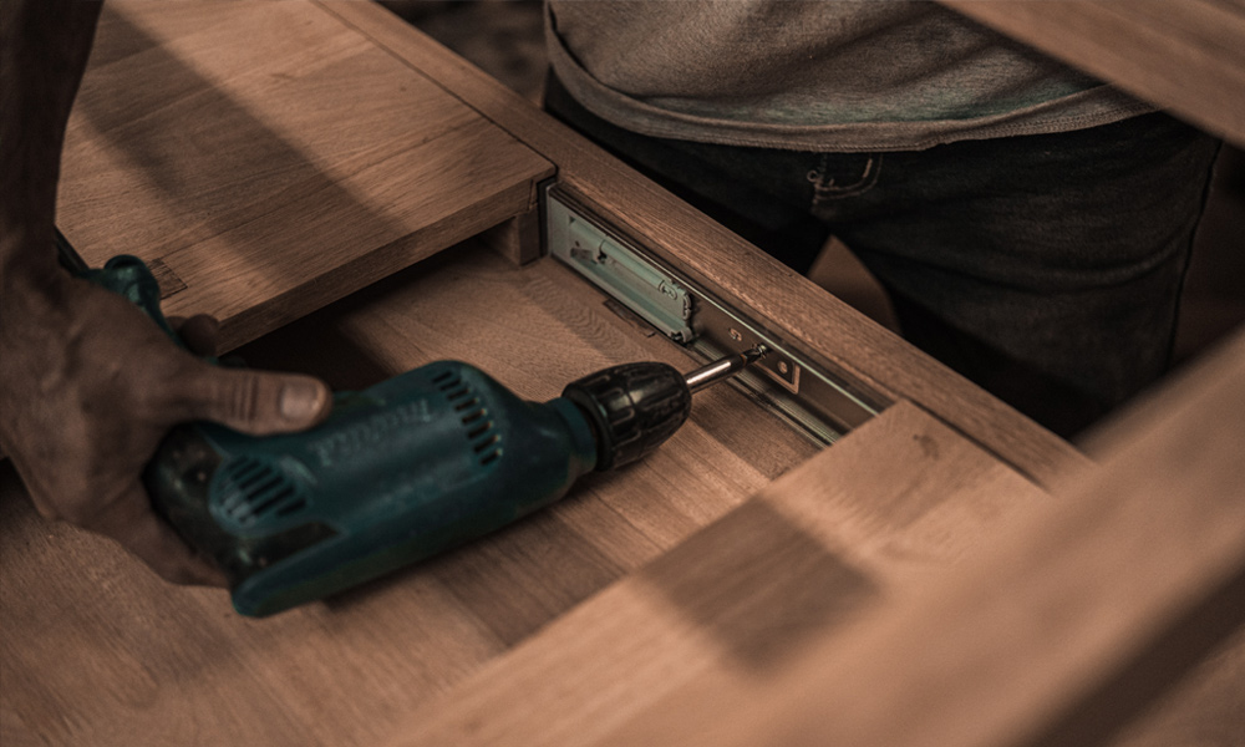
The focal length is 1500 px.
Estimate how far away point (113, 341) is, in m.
0.625
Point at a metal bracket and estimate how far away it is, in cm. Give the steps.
Pixel: (700, 319)
Edges: (540, 199), (859, 423)
Size in the image = √((859 − 540)² + (423 − 199)²) = 390 px
Real size ≈ 20.4 cm
Distance = focal length × real size ÷ size in the image = 1500 × 20.4 ÷ 390 = 78.5 cm
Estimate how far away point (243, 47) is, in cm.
93.0
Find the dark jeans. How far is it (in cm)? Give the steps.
Pixel: (979, 240)
Edges: (545, 106), (1178, 290)
Size in the image = √((1178 − 545)² + (290 − 106)²) = 659 px
Real size ≈ 41.3 cm
Distance = focal length × real size ÷ size in the image = 1500 × 41.3 ÷ 659 = 94.0 cm
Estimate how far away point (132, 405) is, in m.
0.617
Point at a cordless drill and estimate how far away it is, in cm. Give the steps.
Pixel: (391, 466)
Edges: (152, 496), (760, 356)
Size in the image = √((760 − 152)² + (496 − 356)²) = 624 px
Real size ≈ 26.2 cm
Distance = focal length × real size ÷ size in the image = 1500 × 26.2 ÷ 624 = 63.0 cm
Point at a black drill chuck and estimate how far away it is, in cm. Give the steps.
Pixel: (631, 408)
Edges: (589, 422), (690, 390)
Size in the image = √((690 − 589)² + (422 − 390)²) = 106 px
Real size ≈ 4.9 cm
Distance = focal length × real size ÷ size in the image = 1500 × 4.9 ÷ 106 = 69.3 cm
